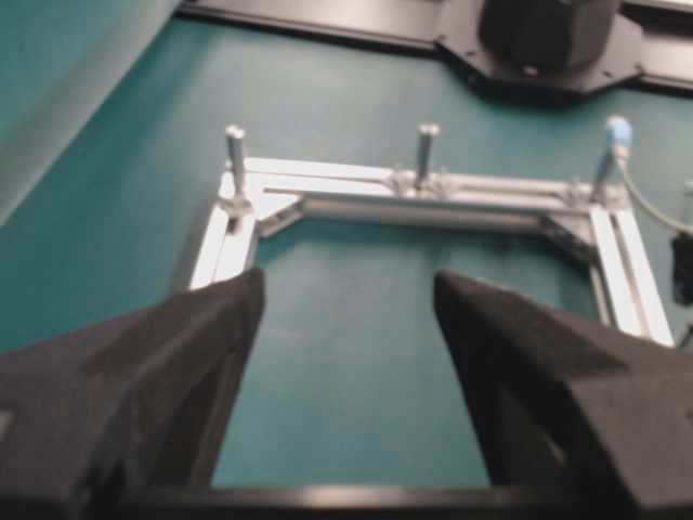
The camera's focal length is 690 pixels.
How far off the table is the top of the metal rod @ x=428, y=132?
It reaches 8.3 centimetres.
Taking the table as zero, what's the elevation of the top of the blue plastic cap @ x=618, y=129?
Its top is 9.8 centimetres up.
